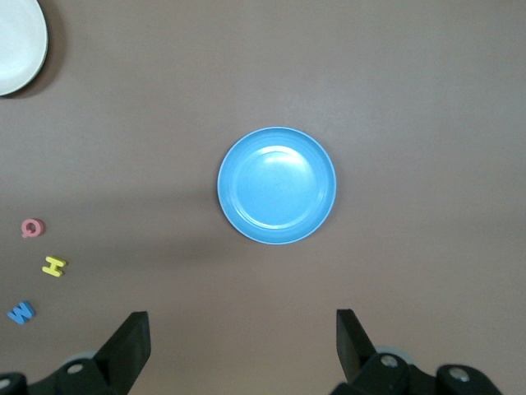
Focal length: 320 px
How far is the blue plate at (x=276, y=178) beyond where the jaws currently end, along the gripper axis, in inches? Roughly 15.5 in.
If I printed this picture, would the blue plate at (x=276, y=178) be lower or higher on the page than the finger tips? Higher.
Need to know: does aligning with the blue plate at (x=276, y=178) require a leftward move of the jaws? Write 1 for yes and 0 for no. 0
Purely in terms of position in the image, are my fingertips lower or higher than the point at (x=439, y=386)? Higher.
